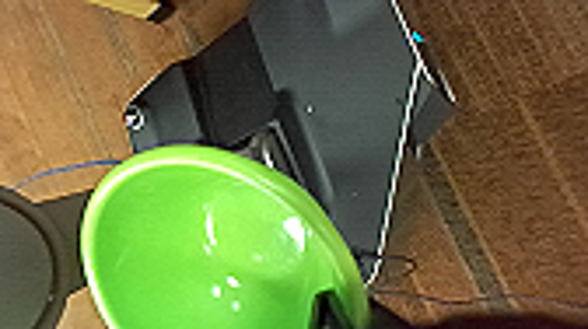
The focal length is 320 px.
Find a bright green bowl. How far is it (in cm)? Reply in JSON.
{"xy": [215, 250], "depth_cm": 17.6}
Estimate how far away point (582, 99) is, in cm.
58.9
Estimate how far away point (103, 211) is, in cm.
15.2
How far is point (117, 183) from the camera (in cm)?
14.5
